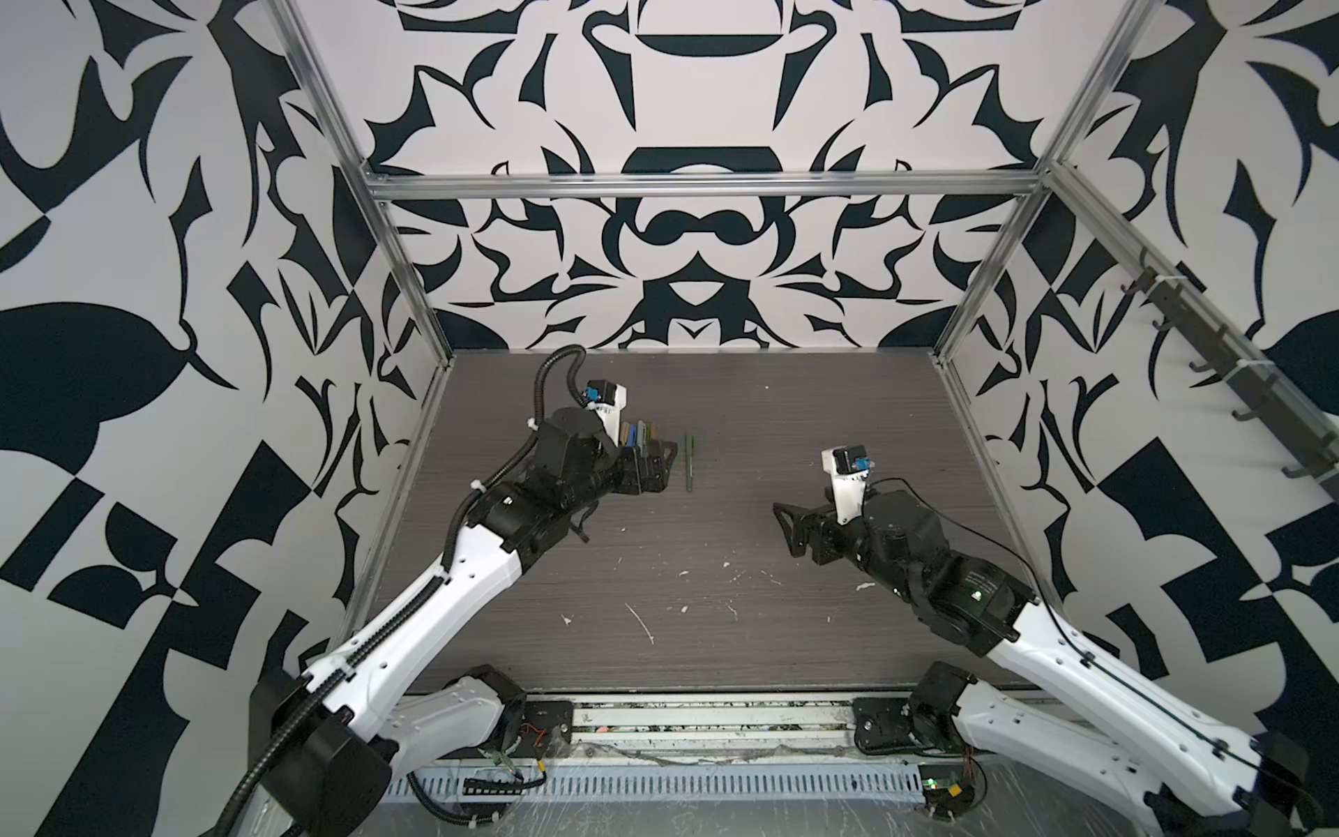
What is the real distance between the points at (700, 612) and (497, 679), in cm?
32.8
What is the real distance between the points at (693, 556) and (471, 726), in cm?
43.1
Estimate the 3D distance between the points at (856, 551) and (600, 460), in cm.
32.2
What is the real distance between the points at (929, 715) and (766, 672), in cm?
23.2
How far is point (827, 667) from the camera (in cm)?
81.0
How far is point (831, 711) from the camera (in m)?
0.77
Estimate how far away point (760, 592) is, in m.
0.89
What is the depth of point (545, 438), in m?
0.55
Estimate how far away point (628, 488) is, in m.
0.67
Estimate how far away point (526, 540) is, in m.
0.52
